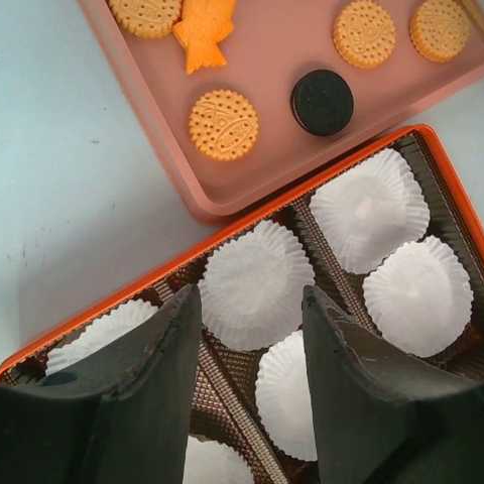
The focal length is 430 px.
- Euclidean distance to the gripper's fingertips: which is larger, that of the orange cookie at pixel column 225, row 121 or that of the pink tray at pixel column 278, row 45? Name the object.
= pink tray
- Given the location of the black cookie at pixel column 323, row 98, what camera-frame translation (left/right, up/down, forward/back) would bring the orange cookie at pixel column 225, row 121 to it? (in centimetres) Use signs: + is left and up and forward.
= [-6.9, +2.1, +1.6]
